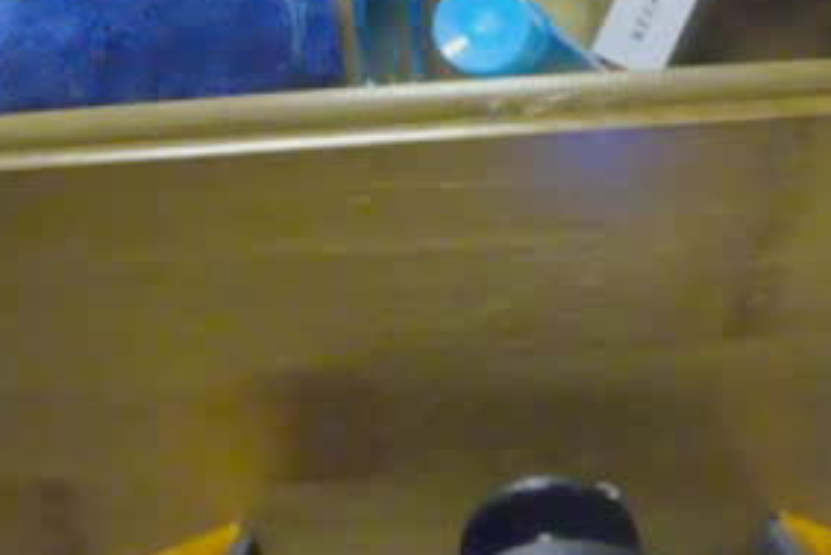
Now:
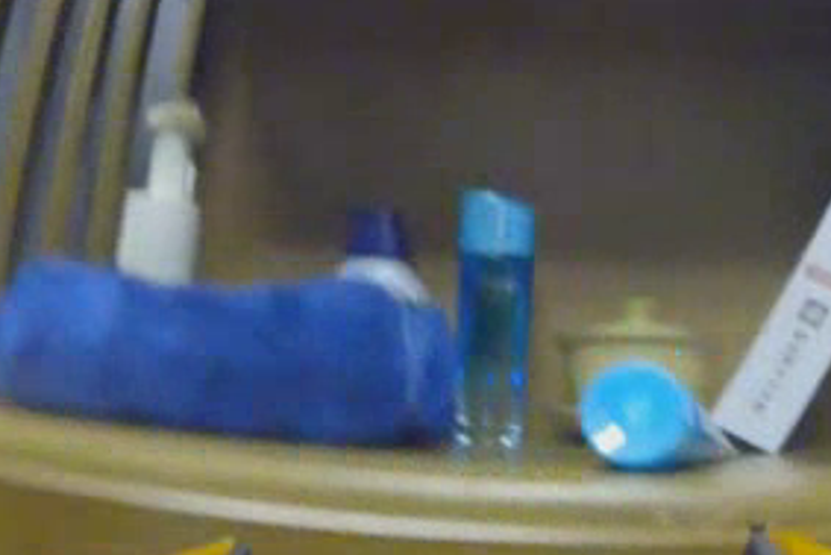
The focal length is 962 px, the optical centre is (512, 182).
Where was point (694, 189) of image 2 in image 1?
out of view
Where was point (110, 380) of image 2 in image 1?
[13, 76]
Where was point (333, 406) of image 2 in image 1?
[220, 65]
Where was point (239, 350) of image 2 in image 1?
[130, 28]
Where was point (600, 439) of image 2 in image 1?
[449, 48]
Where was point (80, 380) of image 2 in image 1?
out of view
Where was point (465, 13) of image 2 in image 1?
out of view
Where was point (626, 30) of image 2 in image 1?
out of view
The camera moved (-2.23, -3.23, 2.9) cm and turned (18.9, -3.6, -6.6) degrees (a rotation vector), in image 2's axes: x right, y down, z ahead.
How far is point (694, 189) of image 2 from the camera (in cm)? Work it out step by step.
In image 1: out of view, so can't triangulate
Depth ≈ 57.9 cm
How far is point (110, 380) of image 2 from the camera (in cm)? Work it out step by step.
In image 1: (13, 76)
Lens distortion: too large to triangulate
Depth ≈ 28.9 cm
